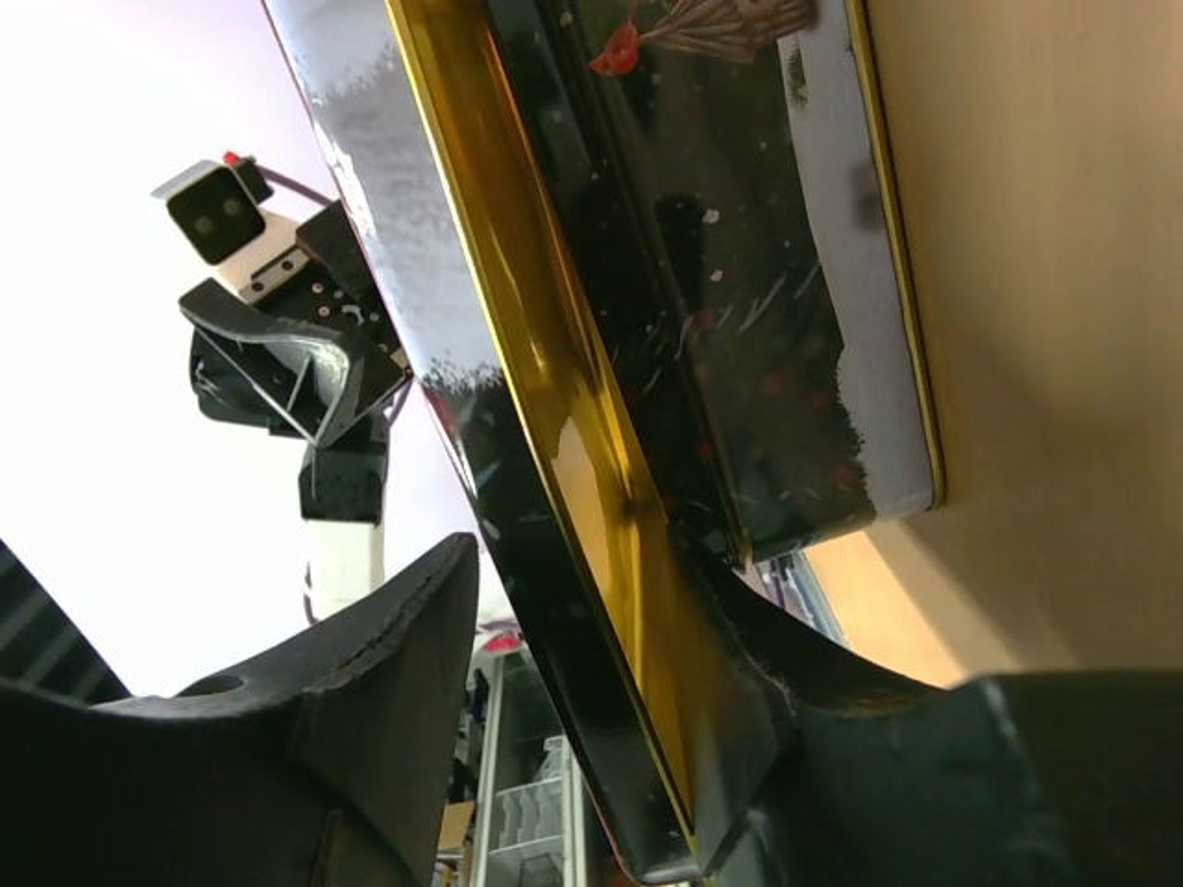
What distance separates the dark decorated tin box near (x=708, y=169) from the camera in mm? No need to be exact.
Roughly 140 mm from the viewpoint.
